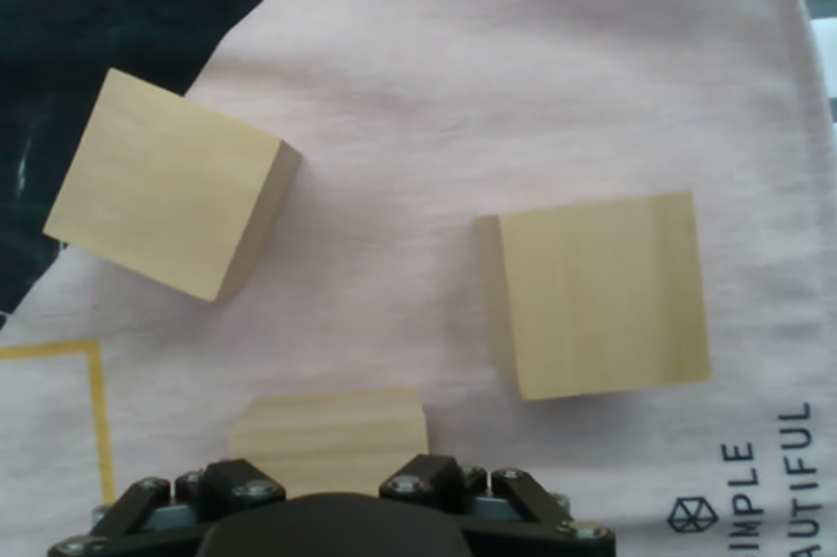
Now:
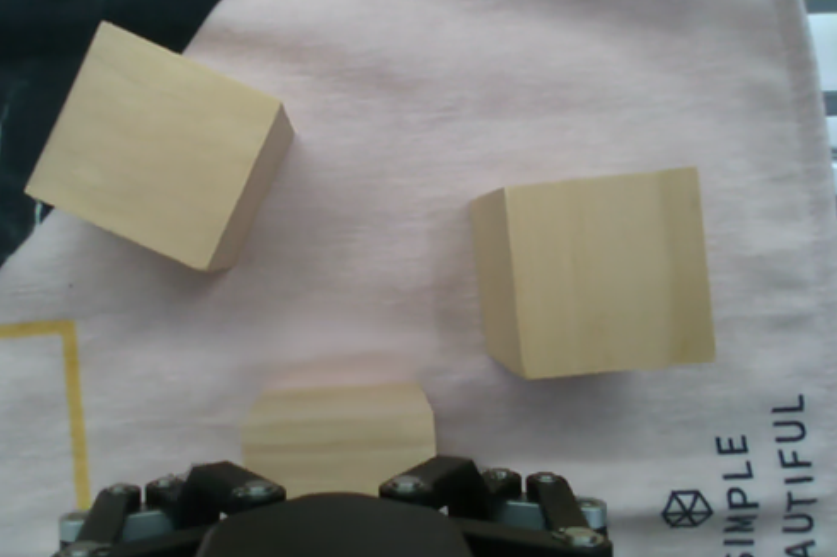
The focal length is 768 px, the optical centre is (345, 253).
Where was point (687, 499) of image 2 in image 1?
[692, 506]
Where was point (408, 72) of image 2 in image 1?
[411, 93]
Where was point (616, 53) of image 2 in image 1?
[618, 68]
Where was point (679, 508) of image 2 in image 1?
[684, 514]
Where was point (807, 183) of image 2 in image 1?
[815, 193]
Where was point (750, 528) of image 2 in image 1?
[755, 533]
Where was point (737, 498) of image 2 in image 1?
[742, 504]
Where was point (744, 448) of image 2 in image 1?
[749, 455]
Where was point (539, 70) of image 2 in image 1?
[541, 87]
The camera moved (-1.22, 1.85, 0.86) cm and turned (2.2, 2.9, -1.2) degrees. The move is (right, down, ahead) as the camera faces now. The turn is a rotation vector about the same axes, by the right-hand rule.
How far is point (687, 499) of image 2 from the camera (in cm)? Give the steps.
Same point in image 1: (692, 506)
Lens distortion: small
With the camera's turn undone = (692, 506) rotated by (-2.2, -2.9, 1.2) degrees = (645, 540)
Shift in x = 645 - 687 = -42 px
Pixels from centre = 645 - 345 = 300 px
Depth = (focal length * move right - pixels from centre * move ahead) / shift = (768 * (-1.22) - 300 * 0.86) / (-42) = (-936.96 - 258) / (-42) = -1194.96 / (-42) = 28.5 cm
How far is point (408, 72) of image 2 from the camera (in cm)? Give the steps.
Same point in image 1: (411, 93)
Lens distortion: small
With the camera's turn undone = (411, 93) rotated by (-2.2, -2.9, 1.2) degrees = (375, 125)
Shift in y = 125 - 72 = 53 px
Pixels from centre = 125 - 253 = -128 px
Depth = (focal length * move down - pixels from centre * move ahead) / shift = (768 * 1.85 - (-128) * 0.86) / 53 = (1420.8 - (-110.08)) / 53 = 1530.88 / 53 = 28.9 cm
